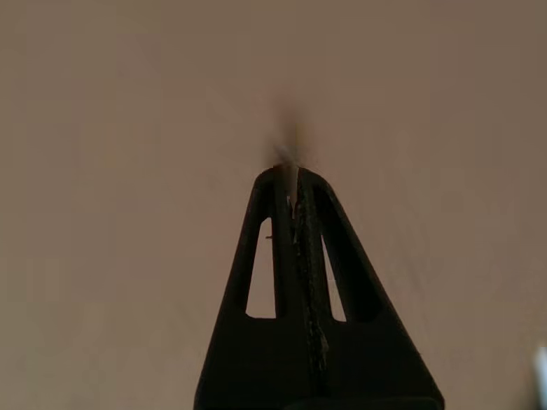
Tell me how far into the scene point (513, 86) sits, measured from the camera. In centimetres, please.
~23 cm

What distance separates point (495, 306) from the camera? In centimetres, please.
~23 cm

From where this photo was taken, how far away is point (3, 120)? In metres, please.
~0.29 m

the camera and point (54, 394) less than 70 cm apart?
Yep

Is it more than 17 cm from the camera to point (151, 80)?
Yep

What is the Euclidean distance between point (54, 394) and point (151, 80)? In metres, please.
~0.21 m

